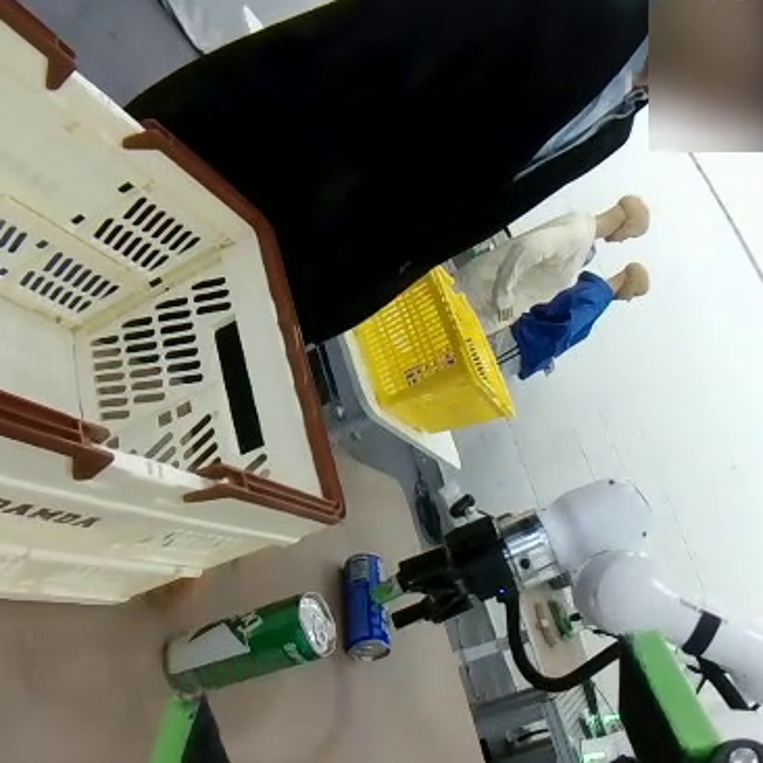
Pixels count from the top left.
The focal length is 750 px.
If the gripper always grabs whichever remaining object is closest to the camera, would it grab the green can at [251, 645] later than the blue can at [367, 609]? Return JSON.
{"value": "no"}
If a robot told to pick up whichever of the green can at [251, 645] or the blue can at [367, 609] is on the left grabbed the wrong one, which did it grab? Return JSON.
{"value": "the blue can"}
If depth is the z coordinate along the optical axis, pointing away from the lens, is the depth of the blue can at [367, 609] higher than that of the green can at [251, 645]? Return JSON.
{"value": "yes"}
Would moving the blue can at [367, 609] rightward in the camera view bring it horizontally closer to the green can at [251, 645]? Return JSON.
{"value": "no"}
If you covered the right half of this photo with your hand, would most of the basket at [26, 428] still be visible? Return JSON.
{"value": "yes"}
